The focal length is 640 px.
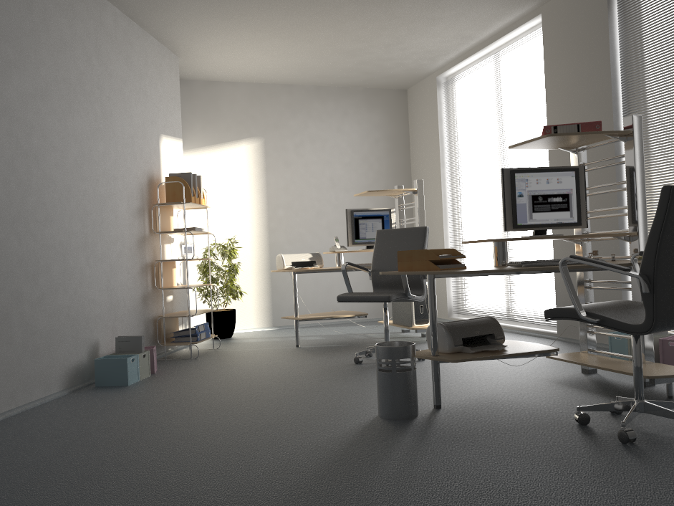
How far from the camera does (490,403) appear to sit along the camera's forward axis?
3438 mm

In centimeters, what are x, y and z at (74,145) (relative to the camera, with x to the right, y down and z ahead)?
(-188, -77, 455)

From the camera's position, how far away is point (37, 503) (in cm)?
227

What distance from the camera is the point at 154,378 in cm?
468

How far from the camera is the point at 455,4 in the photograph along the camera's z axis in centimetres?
557

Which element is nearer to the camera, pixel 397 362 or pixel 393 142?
pixel 397 362

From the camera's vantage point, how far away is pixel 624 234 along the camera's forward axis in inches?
142

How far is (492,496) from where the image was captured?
213 centimetres

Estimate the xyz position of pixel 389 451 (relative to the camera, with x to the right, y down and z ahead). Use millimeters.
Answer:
(221, 836, 2678)

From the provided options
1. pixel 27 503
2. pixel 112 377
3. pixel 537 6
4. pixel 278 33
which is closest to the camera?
pixel 27 503

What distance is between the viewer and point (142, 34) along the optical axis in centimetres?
578

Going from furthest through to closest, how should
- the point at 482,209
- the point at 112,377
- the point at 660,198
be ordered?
the point at 482,209 → the point at 112,377 → the point at 660,198

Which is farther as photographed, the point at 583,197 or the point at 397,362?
the point at 583,197

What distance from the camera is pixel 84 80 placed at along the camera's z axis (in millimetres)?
4732

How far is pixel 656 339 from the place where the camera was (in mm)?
4274

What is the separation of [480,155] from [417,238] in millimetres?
2378

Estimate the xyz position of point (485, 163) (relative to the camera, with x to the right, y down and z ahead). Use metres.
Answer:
(1.58, -0.96, 6.78)

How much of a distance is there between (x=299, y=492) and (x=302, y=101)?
626cm

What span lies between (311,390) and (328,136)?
182 inches

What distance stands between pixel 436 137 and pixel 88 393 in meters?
5.02

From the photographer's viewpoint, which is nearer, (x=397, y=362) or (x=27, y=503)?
(x=27, y=503)

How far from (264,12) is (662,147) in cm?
340

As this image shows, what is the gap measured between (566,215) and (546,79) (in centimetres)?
236
